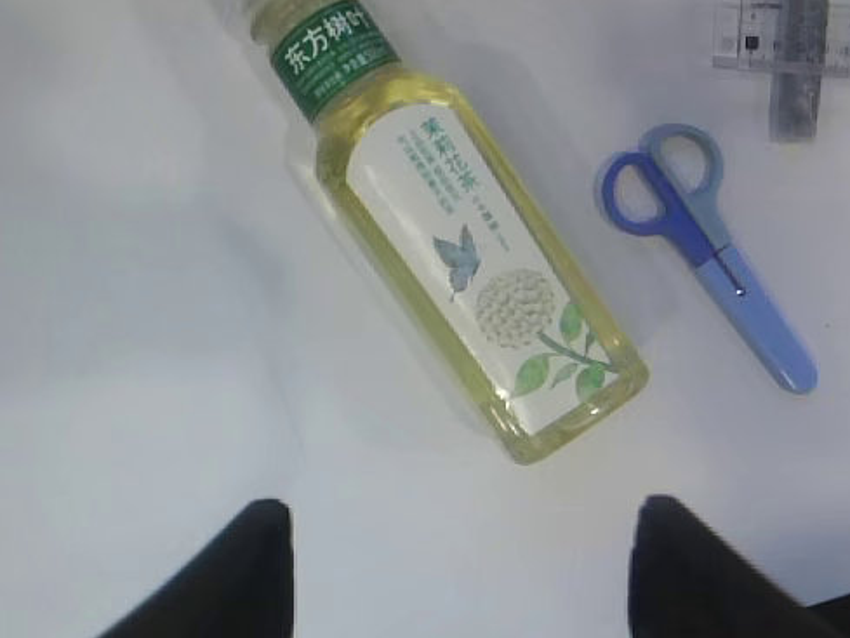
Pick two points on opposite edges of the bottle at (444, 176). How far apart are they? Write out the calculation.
True size: about 5.8 cm
Edge pixels: (357, 237), (496, 142)
Size in pixels = sqrt((496 - 357)^2 + (237 - 142)^2) = 168 px
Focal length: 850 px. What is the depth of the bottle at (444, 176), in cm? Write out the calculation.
Distance from the camera = focal length * true size / size in pixels = 850 * 5.8 / 168 = 29.3 cm
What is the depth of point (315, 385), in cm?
34.3
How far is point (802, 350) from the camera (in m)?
0.347
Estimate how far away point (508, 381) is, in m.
0.287
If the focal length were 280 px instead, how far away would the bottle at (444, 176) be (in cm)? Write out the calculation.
Distance from the camera = focal length * true size / size in pixels = 280 * 5.8 / 168 = 9.7 cm
